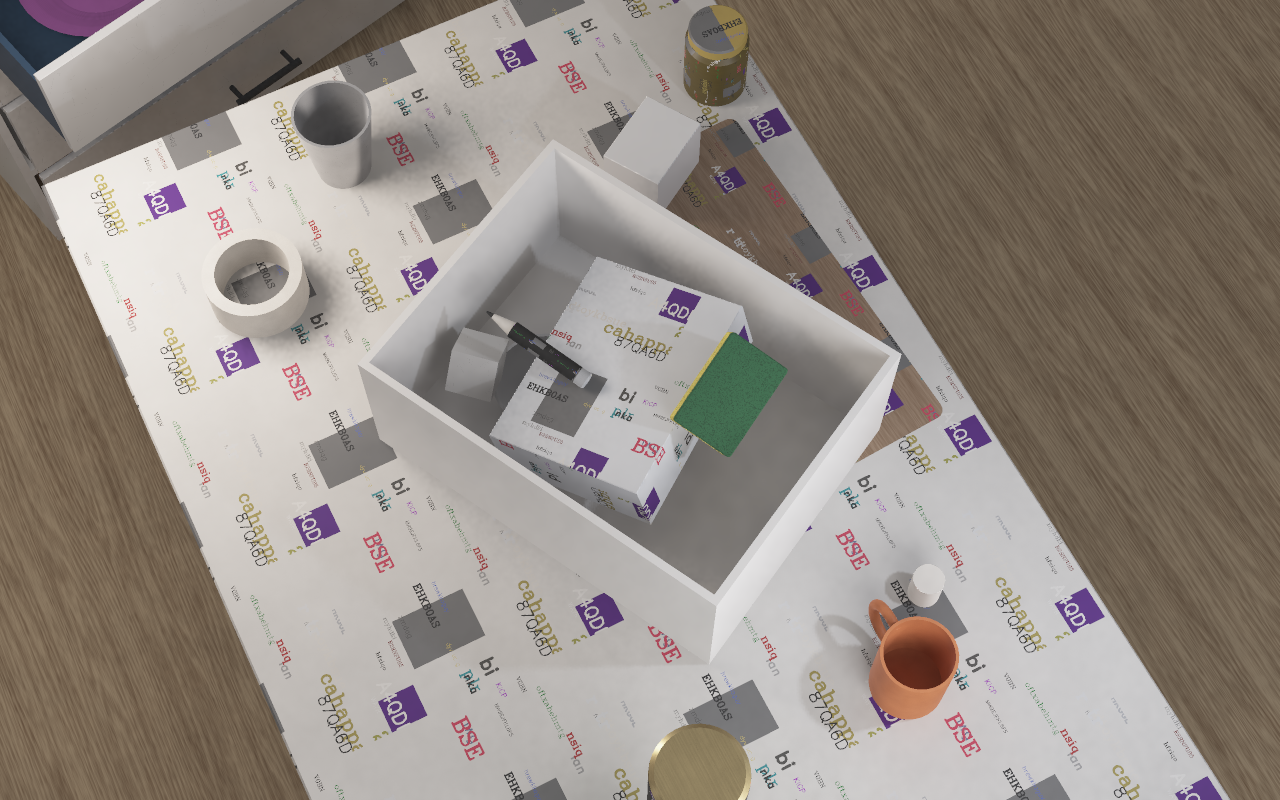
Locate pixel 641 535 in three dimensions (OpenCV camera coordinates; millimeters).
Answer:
(1, 132, 1831)

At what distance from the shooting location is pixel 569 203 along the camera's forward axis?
1.899m

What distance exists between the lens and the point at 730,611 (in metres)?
1.710

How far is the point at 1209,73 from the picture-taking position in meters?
2.884

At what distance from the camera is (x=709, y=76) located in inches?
78.35

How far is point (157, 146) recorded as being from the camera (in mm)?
2021

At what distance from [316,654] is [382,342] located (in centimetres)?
30.7

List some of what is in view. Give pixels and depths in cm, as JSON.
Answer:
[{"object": "mug", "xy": [910, 663], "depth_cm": 177.7}, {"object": "box", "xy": [655, 151], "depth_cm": 193.4}]

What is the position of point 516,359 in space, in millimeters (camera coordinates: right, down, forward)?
(-124, -41, 1890)

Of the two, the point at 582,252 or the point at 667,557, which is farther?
the point at 582,252

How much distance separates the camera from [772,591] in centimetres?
181.1

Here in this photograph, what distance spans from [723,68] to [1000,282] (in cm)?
88.7

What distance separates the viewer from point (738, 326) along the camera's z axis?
1791 millimetres

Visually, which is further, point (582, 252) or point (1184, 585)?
point (1184, 585)

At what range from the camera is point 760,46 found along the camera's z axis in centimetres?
290.1

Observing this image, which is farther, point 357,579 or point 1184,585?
point 1184,585

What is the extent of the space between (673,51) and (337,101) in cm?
37.8

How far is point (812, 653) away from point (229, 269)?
715 mm
